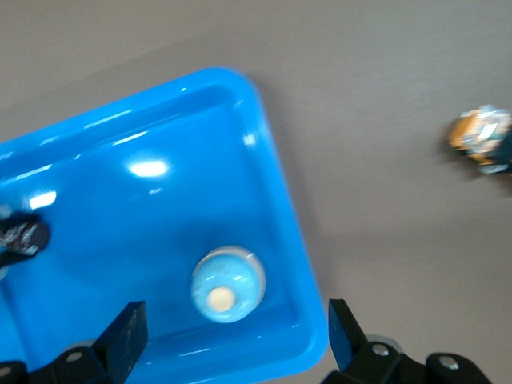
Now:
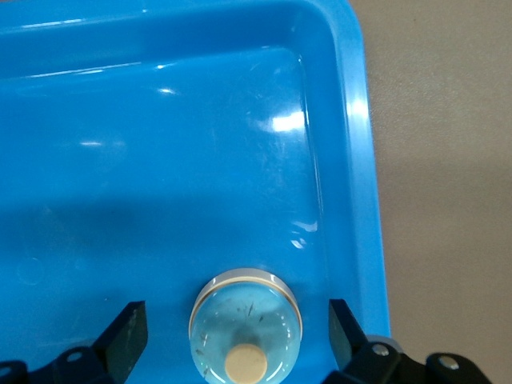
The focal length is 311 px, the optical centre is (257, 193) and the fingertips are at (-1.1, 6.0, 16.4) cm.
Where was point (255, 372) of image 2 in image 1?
[226, 303]
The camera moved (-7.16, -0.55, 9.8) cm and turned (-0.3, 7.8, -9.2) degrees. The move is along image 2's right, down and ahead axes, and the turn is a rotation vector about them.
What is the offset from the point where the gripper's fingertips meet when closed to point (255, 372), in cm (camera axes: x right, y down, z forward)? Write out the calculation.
In image 1: (226, 303)
Lens distortion: small
Without the rotation = (226, 303) rotated by (0.3, -7.8, 9.2) degrees = (165, 294)
Shift in x = 165 - 255 = -90 px
Pixels from centre = 165 - 257 = -92 px
Depth = (focal length * move right - pixels from centre * move ahead) / shift = (311 * (-7.16) - (-92) * 9.8) / (-90) = (-2226.76 - (-901.6)) / (-90) = -1325.16 / (-90) = 14.7 cm
Right of the camera = (x - centre x) * depth / focal length = (255 - 257) * 14.7 / 311 = -0.1 cm
Down from the camera = (y - centre y) * depth / focal length = (372 - 193) * 14.7 / 311 = 8.5 cm
From the fingertips = (right, down, depth) - fingertips = (-0.1, 8.5, 14.7) - (-1.1, 6.0, 16.4) = (1.0, 2.5, -1.7) cm
Would the fingertips close on that exact spot? no
